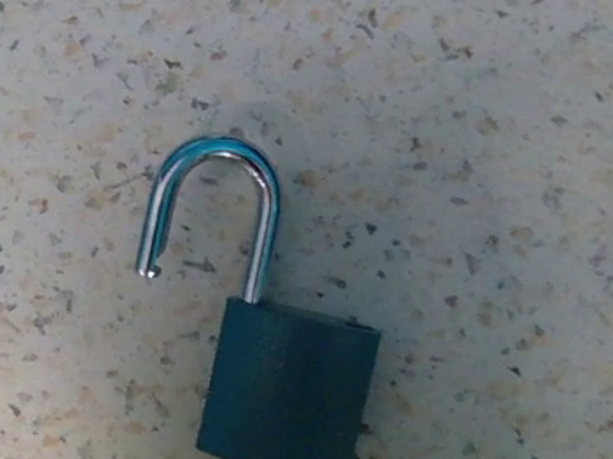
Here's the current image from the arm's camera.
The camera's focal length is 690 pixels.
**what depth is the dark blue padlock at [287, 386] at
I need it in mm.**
Close to 101 mm.

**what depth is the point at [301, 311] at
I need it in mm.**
Close to 107 mm.

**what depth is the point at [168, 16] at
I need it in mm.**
Close to 114 mm.

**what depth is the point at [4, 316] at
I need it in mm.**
Close to 114 mm.

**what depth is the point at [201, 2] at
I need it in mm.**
Close to 114 mm.

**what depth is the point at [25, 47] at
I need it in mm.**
Close to 115 mm.

